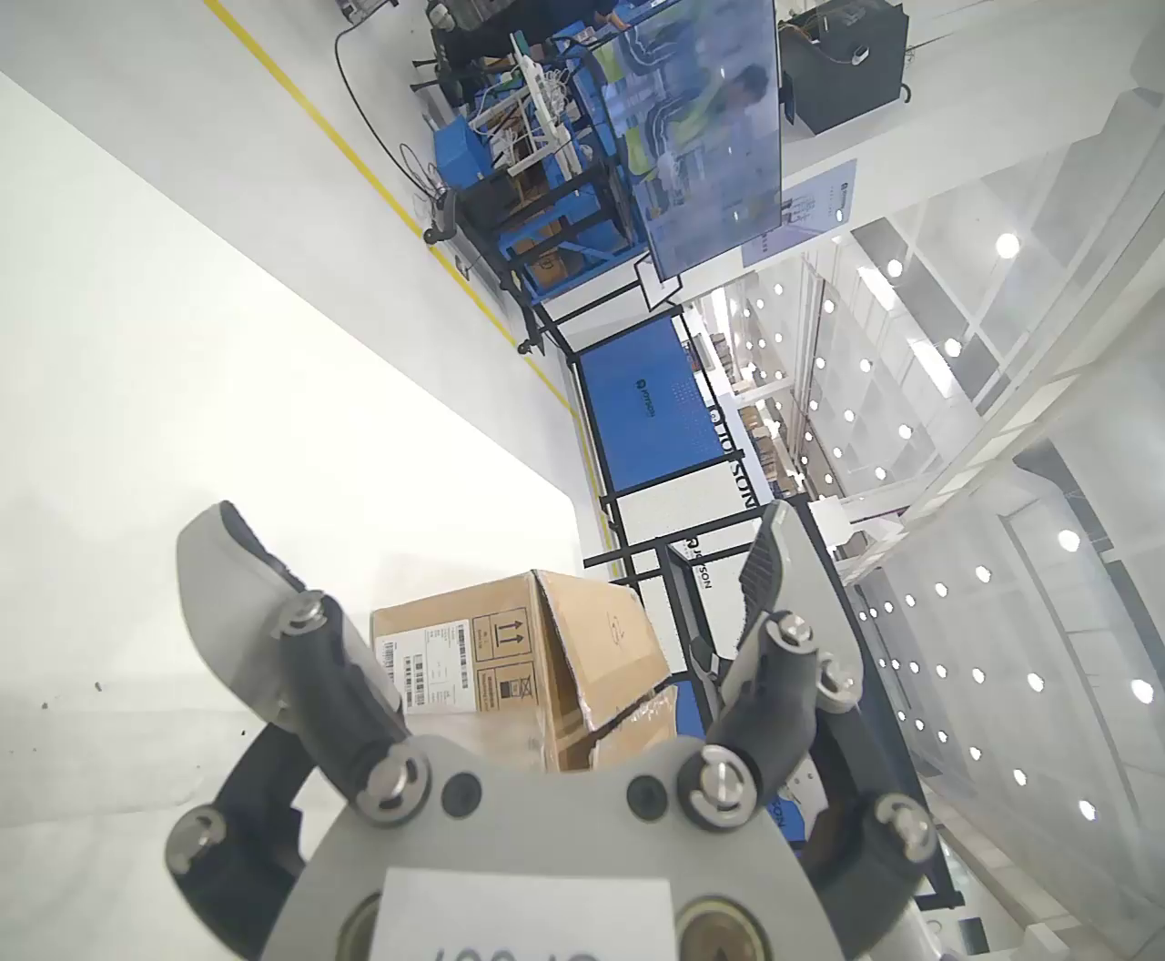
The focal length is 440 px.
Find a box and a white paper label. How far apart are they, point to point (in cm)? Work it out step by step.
Box: pixel (572, 649), depth ≈ 27.9 cm
White paper label: pixel (426, 662), depth ≈ 30.2 cm
Gap across the image ≈ 10.2 cm
Depth gap = 30.2 - 27.9 = 2.3 cm
Distance = sqrt(gap across the image^2 + depth gap^2) = sqrt(10.2^2 + 2.3^2) = 10.5 cm
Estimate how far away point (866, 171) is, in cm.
297.1
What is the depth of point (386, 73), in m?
2.420
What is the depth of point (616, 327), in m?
4.065
